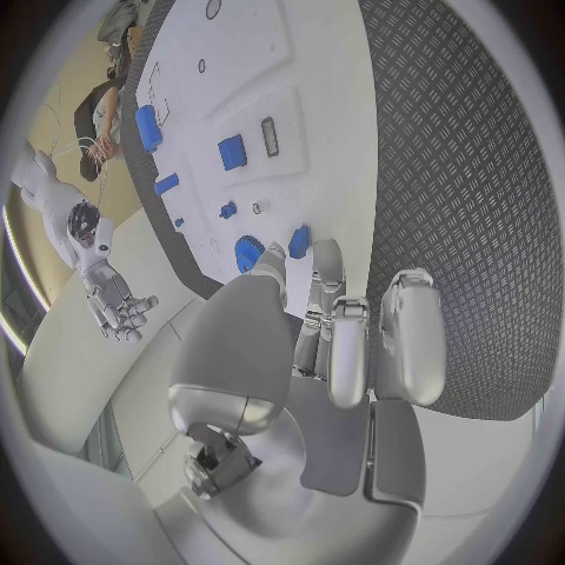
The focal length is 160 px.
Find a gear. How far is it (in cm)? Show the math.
Location: (248, 252)
Edge pixels: (238, 265), (255, 238)
Apparent size = √((255 − 238)² + (265 − 238)²) = 32 px
Actual size ≈ 3.9 cm
Depth = focal length × actual size / apparent size = 160 × 3.9 / 32 = 19.5 cm
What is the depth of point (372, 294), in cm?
13.4
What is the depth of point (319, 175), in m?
0.11
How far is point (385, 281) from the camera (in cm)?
12.1
